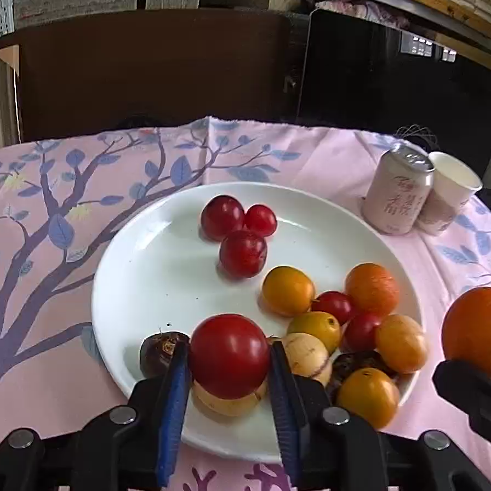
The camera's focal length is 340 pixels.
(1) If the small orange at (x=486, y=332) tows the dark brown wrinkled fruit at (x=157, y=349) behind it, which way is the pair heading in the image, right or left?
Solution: Right
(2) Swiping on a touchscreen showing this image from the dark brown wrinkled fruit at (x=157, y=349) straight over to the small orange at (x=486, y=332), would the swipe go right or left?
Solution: Right
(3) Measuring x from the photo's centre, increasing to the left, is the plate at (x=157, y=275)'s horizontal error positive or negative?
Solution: Positive
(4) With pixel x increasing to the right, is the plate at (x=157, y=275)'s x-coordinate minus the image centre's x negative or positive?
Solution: Negative
